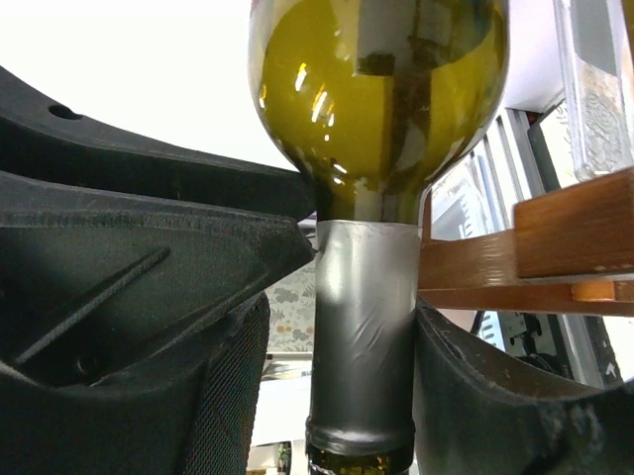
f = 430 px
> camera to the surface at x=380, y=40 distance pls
Approximately 9.3 centimetres.
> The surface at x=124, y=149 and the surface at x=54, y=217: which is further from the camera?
The surface at x=124, y=149.
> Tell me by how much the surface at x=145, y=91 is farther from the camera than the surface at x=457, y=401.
Approximately 39.2 centimetres.
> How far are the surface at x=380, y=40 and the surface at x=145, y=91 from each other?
Approximately 43.8 centimetres.
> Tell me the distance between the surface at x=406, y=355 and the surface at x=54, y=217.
Approximately 9.0 centimetres.
